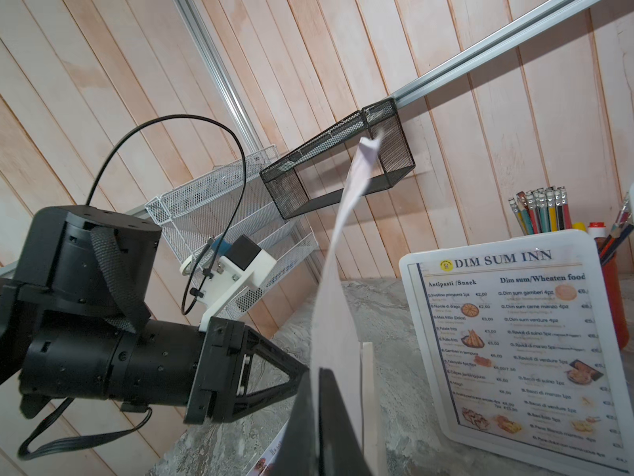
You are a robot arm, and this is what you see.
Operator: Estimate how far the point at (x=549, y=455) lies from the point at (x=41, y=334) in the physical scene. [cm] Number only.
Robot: 44.5
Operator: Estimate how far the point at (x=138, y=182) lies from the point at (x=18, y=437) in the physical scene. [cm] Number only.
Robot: 50.0
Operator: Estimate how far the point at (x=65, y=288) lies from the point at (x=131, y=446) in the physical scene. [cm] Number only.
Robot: 61.0
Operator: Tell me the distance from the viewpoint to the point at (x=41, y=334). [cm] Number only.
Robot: 17.4
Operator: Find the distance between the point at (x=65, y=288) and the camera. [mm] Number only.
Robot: 169
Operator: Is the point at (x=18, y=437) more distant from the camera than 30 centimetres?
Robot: yes
